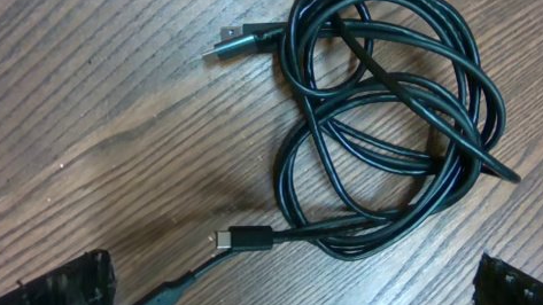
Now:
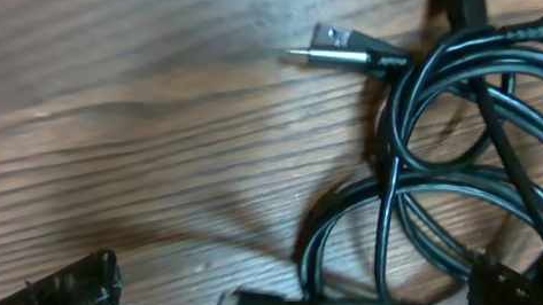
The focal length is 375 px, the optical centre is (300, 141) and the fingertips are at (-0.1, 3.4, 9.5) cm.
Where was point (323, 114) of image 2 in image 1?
[252, 91]
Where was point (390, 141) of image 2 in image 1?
[293, 86]
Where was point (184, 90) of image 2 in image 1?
[149, 111]
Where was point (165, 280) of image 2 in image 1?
[190, 255]
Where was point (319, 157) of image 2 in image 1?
[263, 123]
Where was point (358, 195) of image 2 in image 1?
[296, 136]
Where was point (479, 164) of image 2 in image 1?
[363, 78]
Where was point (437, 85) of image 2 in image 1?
[311, 35]
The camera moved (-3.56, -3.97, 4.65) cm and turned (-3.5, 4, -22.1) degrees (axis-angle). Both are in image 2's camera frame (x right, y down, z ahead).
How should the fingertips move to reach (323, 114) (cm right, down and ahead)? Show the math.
In image 1: (252, 91)
Lens distortion: small
Without the rotation = (252, 91) rotated by (3.5, -4, 22.1) degrees = (252, 48)
Parallax in x = 252 - 323 = -71 px
Pixels from centre = 252 - 300 = -48 px
Depth = (focal length * move right - pixels from centre * move ahead) / parallax = (375 * (-3.56) - (-48) * 4.65) / (-71) = (-1335 - (-223.2)) / (-71) = -1111.8 / (-71) = 15.7 cm
Right of the camera = (x - centre x) * depth / focal length = (323 - 300) * 15.7 / 375 = 1.0 cm
Down from the camera = (y - centre y) * depth / focal length = (114 - 141) * 15.7 / 375 = -1.1 cm
From the fingertips = (right, down, depth) - fingertips = (1.0, -1.1, 15.7) - (-0.1, 3.4, 9.5) = (1.1, -4.5, 6.2) cm
Between the fingers? no
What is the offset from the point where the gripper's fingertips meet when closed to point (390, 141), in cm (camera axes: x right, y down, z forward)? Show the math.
In image 1: (293, 86)
Lens distortion: small
Without the rotation = (293, 86) rotated by (3.5, -4, 22.1) degrees = (293, 59)
Parallax in x = 293 - 390 = -97 px
Pixels from centre = 293 - 300 = -7 px
Depth = (focal length * move right - pixels from centre * move ahead) / parallax = (375 * (-3.56) - (-7) * 4.65) / (-97) = (-1335 - (-32.55)) / (-97) = -1302.45 / (-97) = 13.4 cm
Right of the camera = (x - centre x) * depth / focal length = (390 - 300) * 13.4 / 375 = 3.2 cm
Down from the camera = (y - centre y) * depth / focal length = (141 - 141) * 13.4 / 375 = 0.0 cm
From the fingertips = (right, down, depth) - fingertips = (3.2, 0.0, 13.4) - (-0.1, 3.4, 9.5) = (3.3, -3.4, 3.9) cm
Between the fingers? no
